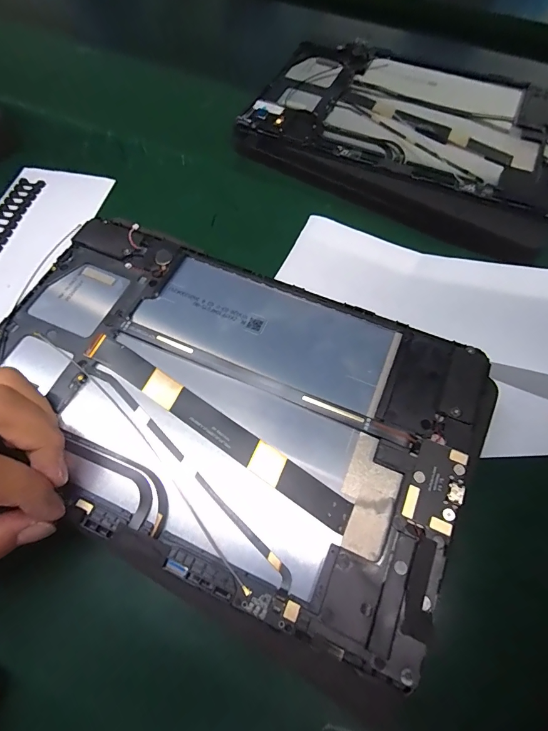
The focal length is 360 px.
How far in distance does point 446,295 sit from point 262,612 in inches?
7.65

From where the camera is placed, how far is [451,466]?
6.18 inches

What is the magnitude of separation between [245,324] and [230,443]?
6.5 cm

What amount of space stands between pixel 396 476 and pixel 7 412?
15.6cm

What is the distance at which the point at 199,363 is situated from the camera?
18.5 centimetres

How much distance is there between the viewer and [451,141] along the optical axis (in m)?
0.274

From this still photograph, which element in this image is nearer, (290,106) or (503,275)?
(503,275)

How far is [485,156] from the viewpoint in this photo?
10.50 inches

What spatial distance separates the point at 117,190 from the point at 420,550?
306mm

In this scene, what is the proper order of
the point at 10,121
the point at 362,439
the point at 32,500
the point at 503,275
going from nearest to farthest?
the point at 32,500, the point at 362,439, the point at 503,275, the point at 10,121

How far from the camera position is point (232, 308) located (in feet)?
0.660

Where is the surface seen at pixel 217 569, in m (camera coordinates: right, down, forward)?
(-0.022, 0.082, 0.144)

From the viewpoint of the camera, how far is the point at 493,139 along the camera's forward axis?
0.897 ft

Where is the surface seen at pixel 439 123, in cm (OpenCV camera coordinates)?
(13.0, -18.7, 28.4)

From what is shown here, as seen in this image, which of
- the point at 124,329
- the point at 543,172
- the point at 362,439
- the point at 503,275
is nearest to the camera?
the point at 362,439

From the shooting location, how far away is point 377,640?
0.431 ft

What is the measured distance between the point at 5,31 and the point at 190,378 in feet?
2.015

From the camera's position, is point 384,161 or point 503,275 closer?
point 503,275

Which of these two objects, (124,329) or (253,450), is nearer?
(253,450)

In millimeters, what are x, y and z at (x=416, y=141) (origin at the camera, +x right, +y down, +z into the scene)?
(108, -168, 275)

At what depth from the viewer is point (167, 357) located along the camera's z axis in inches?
7.34

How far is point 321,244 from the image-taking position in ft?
0.817

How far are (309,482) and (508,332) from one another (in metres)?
0.139
